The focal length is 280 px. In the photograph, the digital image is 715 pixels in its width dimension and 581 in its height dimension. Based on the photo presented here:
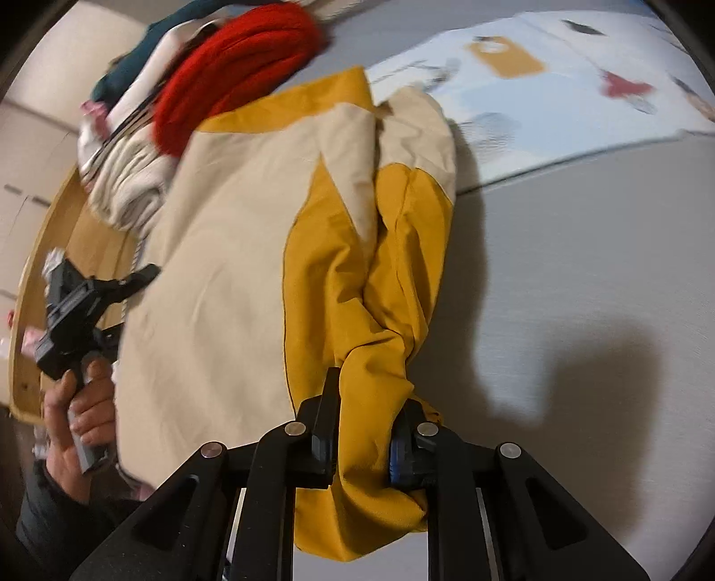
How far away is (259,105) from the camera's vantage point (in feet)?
0.72

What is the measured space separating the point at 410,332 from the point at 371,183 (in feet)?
0.29

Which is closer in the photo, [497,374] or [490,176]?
[497,374]

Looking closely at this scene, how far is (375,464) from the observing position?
2.86 inches

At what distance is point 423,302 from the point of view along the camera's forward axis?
12.9cm

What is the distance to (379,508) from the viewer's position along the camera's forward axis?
6.5 cm

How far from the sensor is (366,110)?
168 millimetres

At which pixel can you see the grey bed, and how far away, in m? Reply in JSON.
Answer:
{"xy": [581, 250], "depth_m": 0.125}

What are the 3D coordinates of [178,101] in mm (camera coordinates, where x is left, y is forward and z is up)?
(483, 465, 541)

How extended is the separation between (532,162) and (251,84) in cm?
70.9

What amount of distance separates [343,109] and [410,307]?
0.15 meters

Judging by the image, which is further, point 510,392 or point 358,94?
point 358,94

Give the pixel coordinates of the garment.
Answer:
[250,250]

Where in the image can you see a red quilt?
[236, 58]

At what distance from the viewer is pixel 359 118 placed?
163 millimetres

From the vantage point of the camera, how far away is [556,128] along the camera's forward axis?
0.14 metres

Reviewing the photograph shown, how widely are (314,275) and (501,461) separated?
0.11 metres

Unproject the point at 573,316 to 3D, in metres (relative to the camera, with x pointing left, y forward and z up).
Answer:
(-0.122, 0.122, -0.007)

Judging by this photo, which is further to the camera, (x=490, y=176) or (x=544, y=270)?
(x=490, y=176)

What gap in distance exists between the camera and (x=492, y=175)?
172 mm
